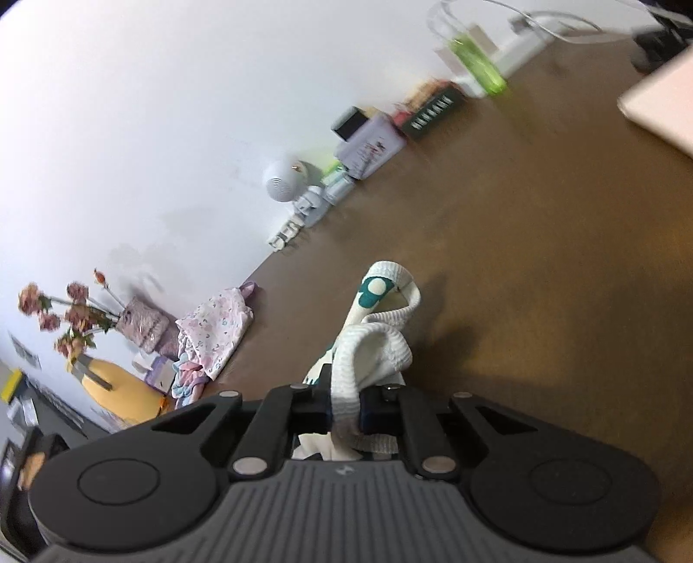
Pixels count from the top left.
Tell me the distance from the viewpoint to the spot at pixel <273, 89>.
Approx. 0.481 m.
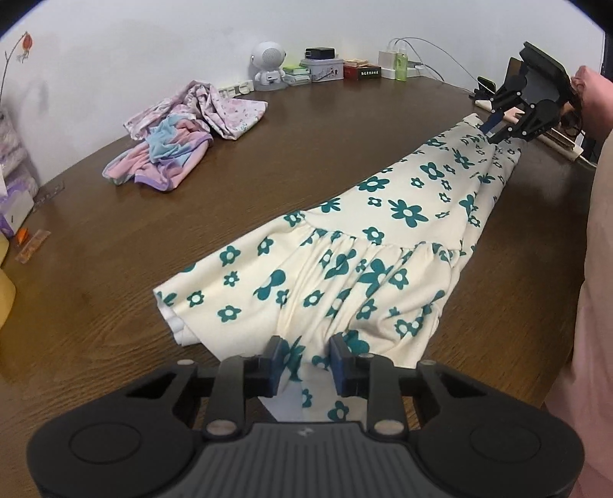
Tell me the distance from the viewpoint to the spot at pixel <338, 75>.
Approx. 0.639 m.
